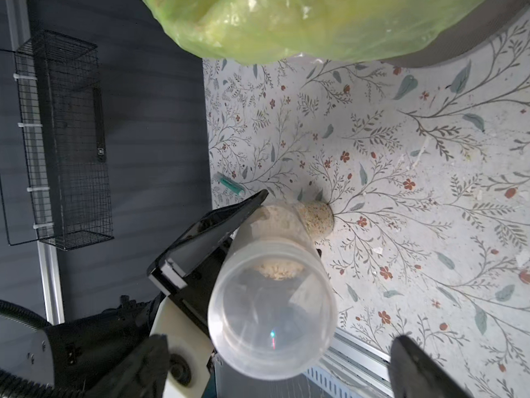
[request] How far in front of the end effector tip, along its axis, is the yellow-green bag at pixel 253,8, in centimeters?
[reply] 7.4 centimeters ahead.
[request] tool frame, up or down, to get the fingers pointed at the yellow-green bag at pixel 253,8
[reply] Move up.
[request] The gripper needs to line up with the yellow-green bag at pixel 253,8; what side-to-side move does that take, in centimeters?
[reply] From here, 1.3 centimeters left.
